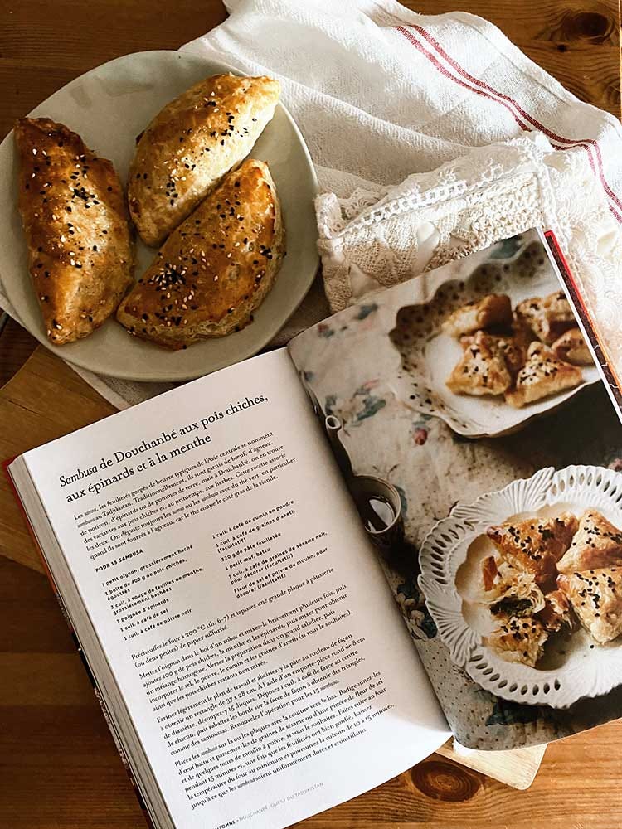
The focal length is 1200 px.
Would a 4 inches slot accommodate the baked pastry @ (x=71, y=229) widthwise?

yep

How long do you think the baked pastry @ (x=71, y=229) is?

5.2 inches

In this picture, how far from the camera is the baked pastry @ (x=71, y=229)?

28.7 inches

